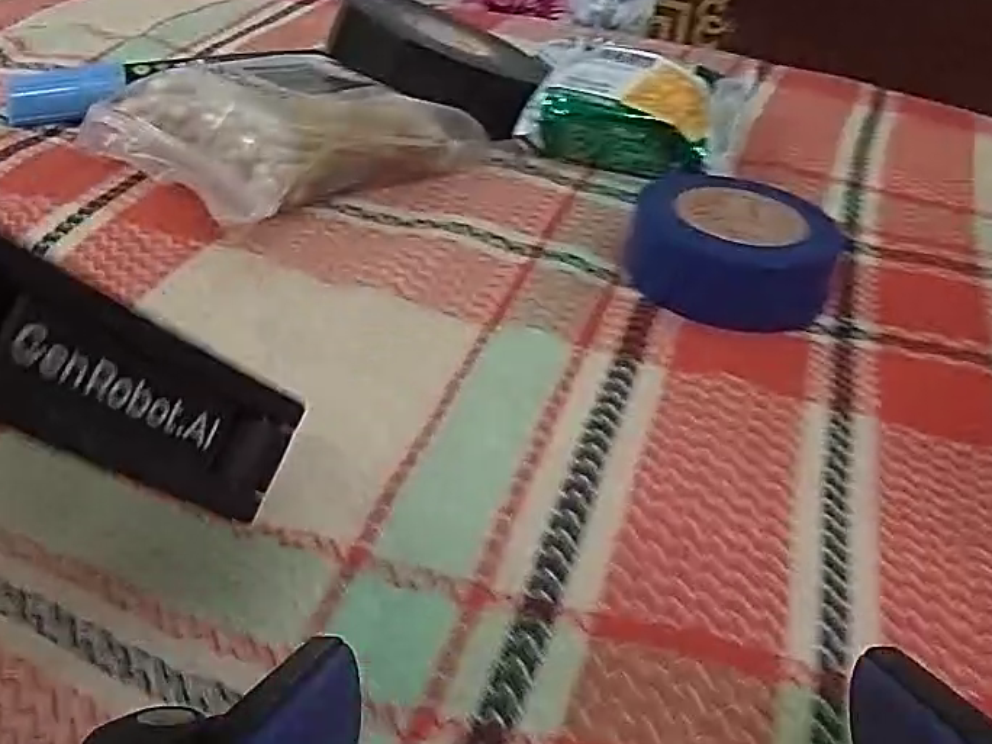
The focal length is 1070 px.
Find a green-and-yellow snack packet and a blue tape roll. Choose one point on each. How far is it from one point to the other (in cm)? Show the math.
Green-and-yellow snack packet: pixel (627, 109), depth: about 31.8 cm
Blue tape roll: pixel (733, 247), depth: about 26.2 cm
Offset across the image: about 5.7 cm
Depth offset = 31.8 - 26.2 = 5.6 cm
Total distance = sqrt(offset across the image^2 + depth offset^2) = sqrt(5.7^2 + 5.6^2) = 8.0 cm
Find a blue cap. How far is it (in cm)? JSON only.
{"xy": [68, 94], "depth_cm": 29.8}
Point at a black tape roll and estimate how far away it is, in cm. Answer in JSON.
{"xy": [434, 58], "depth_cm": 31.0}
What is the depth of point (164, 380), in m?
0.122
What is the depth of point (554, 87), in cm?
32.0
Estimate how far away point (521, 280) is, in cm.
26.5
